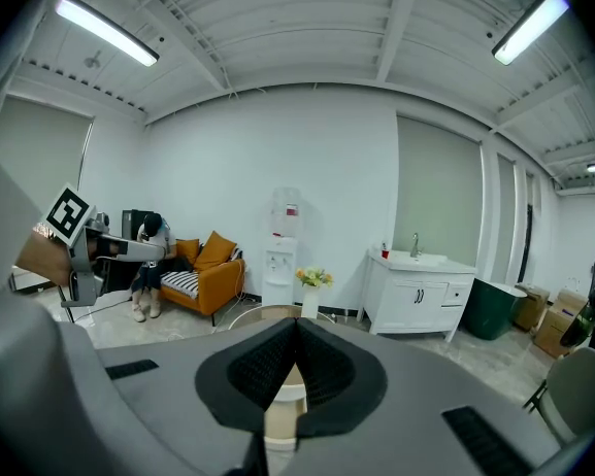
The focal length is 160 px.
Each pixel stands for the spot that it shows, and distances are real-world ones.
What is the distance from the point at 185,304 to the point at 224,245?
737 millimetres

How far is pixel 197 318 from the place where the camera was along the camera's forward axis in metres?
1.272

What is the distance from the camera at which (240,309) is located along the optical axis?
1.578 meters

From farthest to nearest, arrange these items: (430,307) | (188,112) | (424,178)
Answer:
1. (188,112)
2. (424,178)
3. (430,307)

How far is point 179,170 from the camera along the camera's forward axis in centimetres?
180.9

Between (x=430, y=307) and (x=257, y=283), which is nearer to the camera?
(x=430, y=307)

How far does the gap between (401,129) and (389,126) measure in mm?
225

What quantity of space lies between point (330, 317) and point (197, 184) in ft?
7.105

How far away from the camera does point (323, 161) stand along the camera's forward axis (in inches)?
59.63

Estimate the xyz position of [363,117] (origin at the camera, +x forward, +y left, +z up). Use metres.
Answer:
(1.390, -0.727, 1.328)

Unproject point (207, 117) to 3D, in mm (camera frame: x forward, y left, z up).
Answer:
(1677, 1256, 1684)

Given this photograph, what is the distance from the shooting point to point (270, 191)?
64.30 inches

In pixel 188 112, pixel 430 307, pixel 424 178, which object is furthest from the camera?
pixel 188 112

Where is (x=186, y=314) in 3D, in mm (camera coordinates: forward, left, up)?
(1291, 1135, -783)

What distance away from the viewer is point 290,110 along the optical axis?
4.942 ft

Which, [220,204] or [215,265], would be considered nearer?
[215,265]

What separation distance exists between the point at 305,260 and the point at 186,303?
1247mm

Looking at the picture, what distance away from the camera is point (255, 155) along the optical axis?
1621 mm

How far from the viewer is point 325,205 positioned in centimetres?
155.8

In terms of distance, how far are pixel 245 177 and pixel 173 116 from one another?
1997 mm

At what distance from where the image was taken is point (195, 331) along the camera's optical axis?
1.106 metres

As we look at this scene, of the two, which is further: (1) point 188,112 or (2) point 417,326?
(1) point 188,112

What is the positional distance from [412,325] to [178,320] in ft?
7.050
